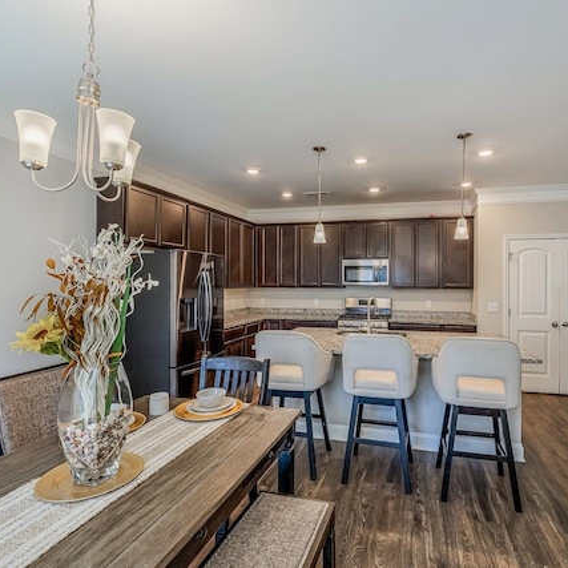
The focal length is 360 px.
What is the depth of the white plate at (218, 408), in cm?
176.6
